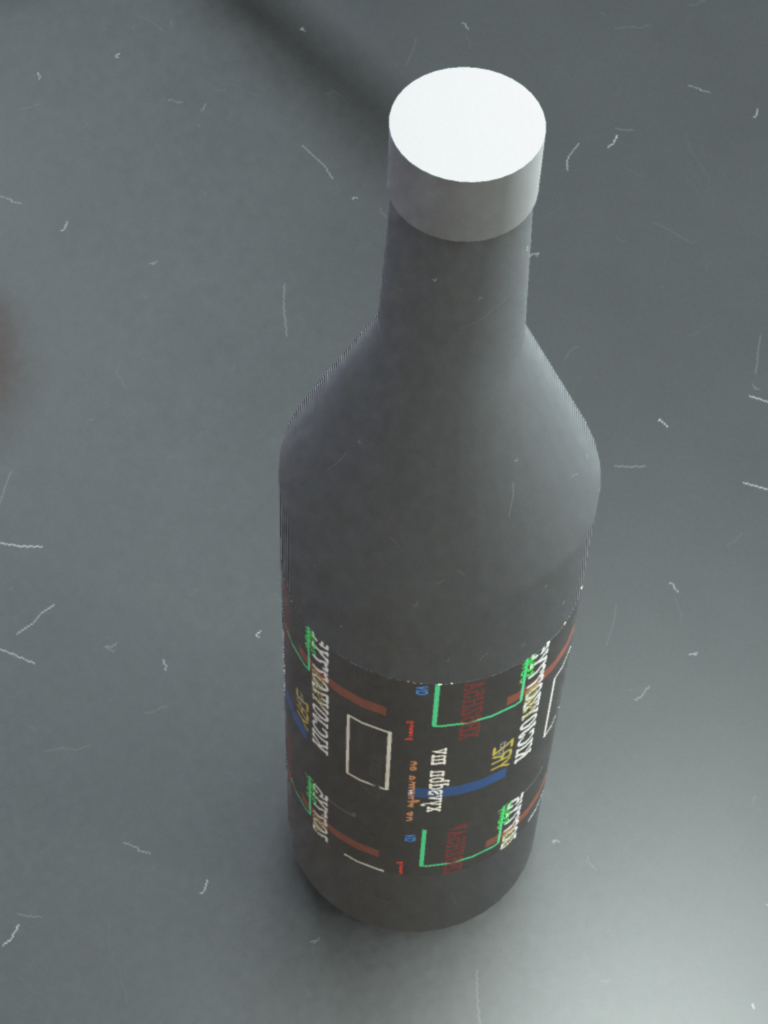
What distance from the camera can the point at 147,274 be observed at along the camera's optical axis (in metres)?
0.781

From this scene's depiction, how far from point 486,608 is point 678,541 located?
0.796 ft

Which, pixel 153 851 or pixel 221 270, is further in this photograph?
pixel 221 270

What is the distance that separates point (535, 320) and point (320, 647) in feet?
0.905

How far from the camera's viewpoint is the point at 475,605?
1.606 feet

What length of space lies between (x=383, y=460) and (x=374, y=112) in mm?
384

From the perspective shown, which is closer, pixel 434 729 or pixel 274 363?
pixel 434 729

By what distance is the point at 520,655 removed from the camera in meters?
0.518

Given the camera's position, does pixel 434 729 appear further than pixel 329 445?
Yes

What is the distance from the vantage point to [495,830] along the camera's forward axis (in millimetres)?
599

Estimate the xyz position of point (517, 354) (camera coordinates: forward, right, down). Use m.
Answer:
(0.461, 0.028, -0.034)

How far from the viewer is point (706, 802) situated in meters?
0.669

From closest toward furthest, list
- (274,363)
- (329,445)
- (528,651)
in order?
(329,445)
(528,651)
(274,363)

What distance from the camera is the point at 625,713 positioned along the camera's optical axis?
0.685 metres

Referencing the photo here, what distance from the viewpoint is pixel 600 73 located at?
0.843 metres

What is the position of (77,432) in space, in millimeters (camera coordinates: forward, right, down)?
(741, -105, -27)

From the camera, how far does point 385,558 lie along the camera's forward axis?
484 millimetres

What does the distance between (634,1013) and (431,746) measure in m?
0.137

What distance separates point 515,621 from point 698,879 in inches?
7.32

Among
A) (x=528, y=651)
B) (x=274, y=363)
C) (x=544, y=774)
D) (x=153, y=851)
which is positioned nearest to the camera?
(x=528, y=651)

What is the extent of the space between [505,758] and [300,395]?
0.225 m

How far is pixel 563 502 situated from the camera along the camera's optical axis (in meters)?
0.489

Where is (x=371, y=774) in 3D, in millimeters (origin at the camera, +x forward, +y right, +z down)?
(563, -3, 68)
